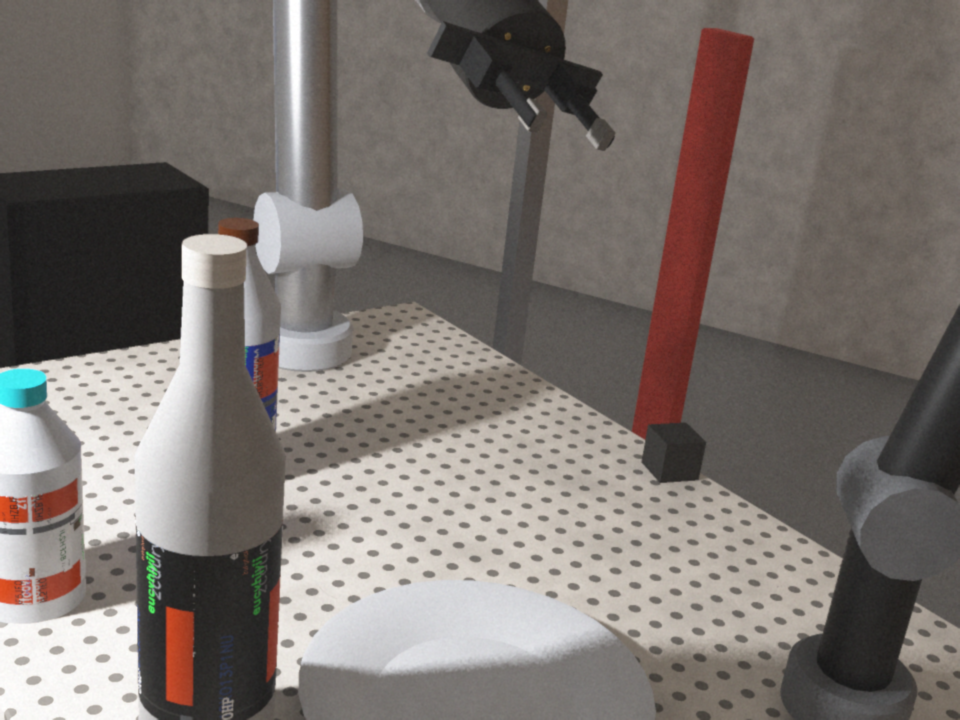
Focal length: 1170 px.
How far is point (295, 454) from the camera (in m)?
1.002
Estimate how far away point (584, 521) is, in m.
0.950
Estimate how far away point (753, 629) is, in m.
0.836
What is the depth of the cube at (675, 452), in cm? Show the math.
True size: about 5.3 cm
Edges: (643, 452), (703, 452)
Size in pixels = 703 - 643 = 60 px
Depth = focal length * true size / size in pixels = 1170 * 5.3 / 60 = 103.3 cm
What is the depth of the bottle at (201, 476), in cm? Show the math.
True size: about 7.4 cm
Edges: (135, 476), (284, 476)
Size in pixels = 284 - 135 = 149 px
Depth = focal length * true size / size in pixels = 1170 * 7.4 / 149 = 58.1 cm
